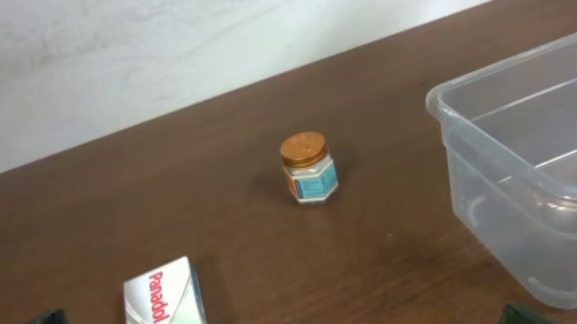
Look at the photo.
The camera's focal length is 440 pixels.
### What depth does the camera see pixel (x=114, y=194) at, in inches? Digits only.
18.9

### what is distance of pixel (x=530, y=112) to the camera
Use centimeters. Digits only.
31.4

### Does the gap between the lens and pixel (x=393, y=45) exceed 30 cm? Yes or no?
Yes

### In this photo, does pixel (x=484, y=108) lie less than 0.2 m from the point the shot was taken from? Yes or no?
No

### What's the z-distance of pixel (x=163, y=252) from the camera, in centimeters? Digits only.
37.9

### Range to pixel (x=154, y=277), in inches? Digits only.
12.4

